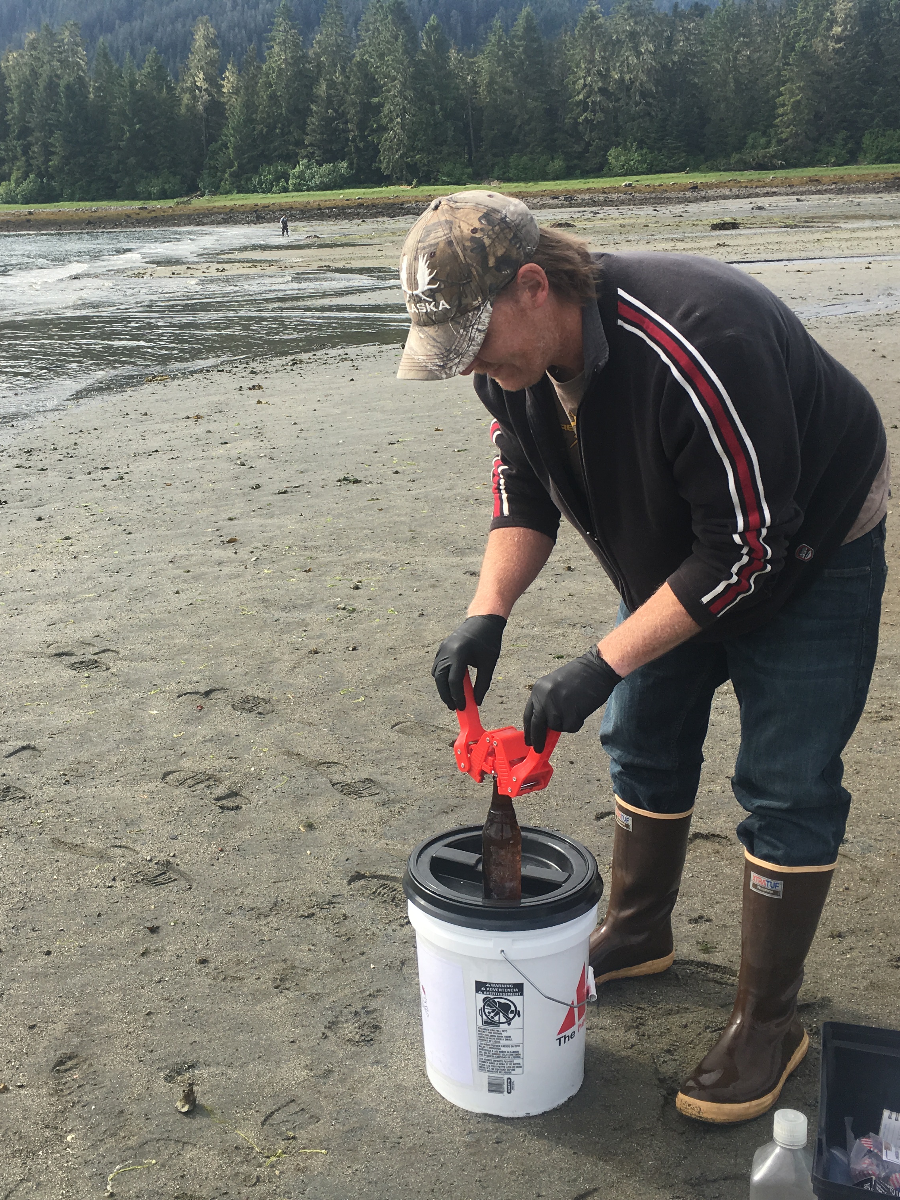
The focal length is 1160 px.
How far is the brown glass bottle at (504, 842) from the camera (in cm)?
254.7
